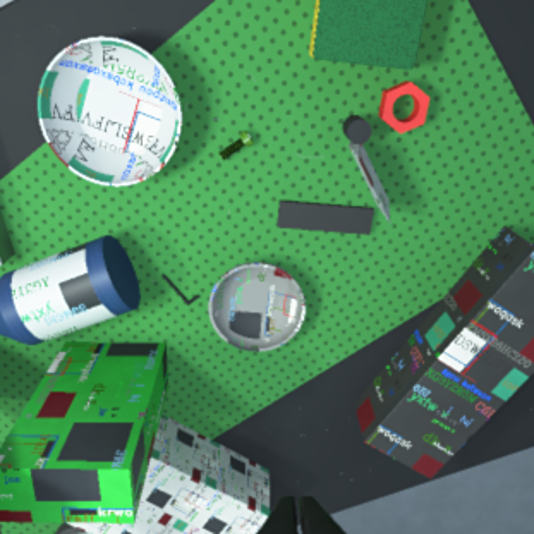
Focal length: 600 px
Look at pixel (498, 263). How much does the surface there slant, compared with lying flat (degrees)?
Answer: 90 deg
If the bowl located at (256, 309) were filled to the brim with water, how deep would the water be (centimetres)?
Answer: 2.1 cm
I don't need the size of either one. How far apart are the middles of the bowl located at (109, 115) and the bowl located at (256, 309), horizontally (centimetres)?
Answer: 19.1 cm
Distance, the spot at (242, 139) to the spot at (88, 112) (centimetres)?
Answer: 12.0 cm
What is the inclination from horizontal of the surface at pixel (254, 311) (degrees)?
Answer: 3 deg
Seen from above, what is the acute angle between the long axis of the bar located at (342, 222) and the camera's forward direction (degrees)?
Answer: 82 deg
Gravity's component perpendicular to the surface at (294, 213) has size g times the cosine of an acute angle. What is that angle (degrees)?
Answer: 0 deg
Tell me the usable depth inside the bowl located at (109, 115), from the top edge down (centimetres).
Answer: 3.2 cm
